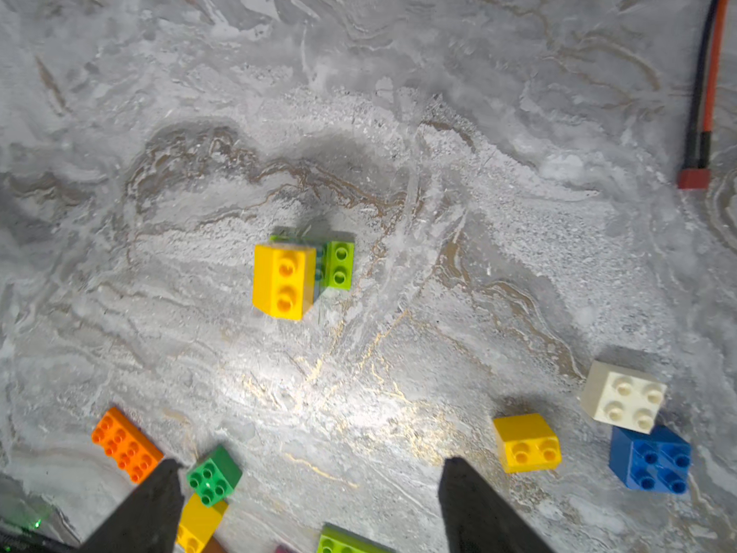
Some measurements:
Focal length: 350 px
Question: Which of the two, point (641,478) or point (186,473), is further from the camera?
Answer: point (186,473)

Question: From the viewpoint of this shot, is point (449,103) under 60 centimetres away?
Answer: yes

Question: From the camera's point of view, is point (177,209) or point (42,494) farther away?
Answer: point (42,494)

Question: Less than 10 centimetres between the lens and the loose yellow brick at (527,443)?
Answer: no

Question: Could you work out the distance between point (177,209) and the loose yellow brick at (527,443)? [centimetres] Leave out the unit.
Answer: 30

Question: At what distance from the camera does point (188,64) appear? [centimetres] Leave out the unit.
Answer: 25

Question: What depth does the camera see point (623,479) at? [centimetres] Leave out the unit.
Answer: 26

